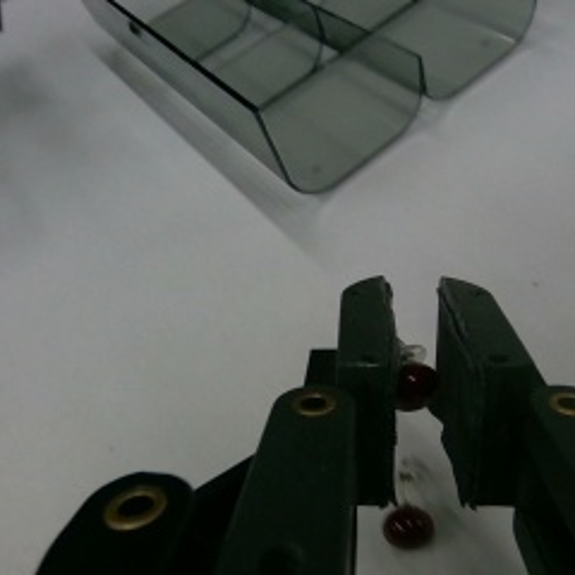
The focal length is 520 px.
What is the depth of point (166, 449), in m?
0.14
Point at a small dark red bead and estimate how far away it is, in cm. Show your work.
Position in the image: (408, 528)
Edge pixels: (384, 527), (432, 527)
Apparent size = 432 − 384 = 48 px
Real size ≈ 1.1 cm
Depth = focal length × real size ÷ apparent size = 520 × 1.1 ÷ 48 = 11.9 cm
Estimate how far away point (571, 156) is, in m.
0.17
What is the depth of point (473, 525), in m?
0.12
